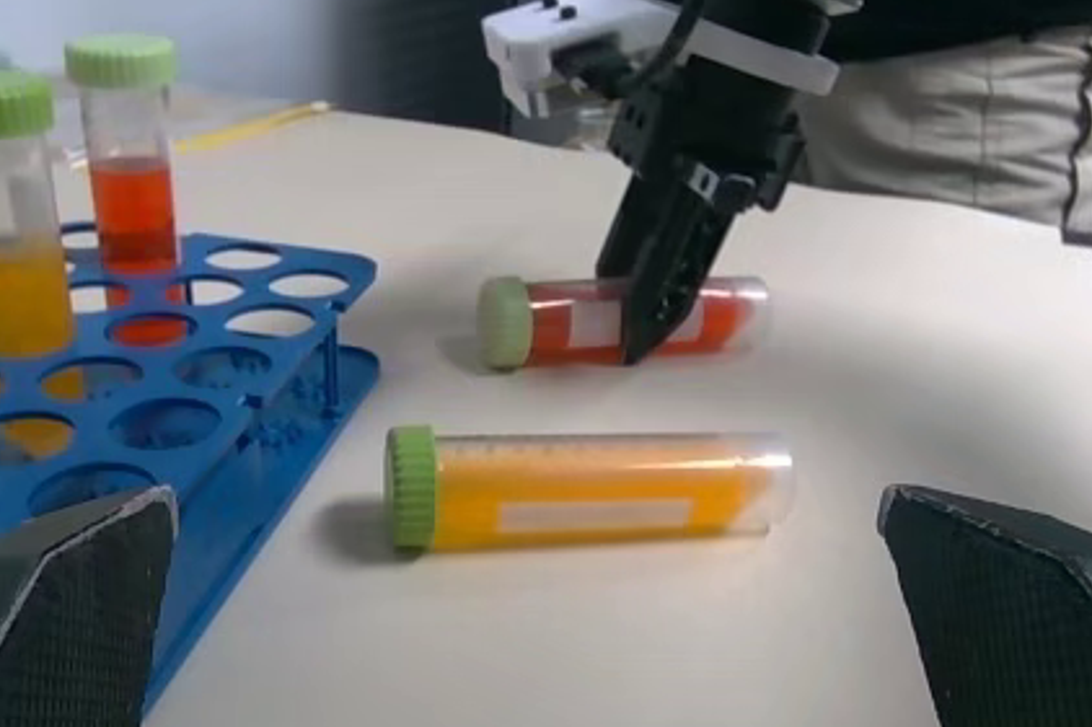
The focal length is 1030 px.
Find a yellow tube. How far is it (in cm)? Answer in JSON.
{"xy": [627, 487], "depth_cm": 28.6}
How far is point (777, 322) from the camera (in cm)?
44.1
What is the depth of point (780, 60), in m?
0.34
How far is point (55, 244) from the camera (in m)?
0.29
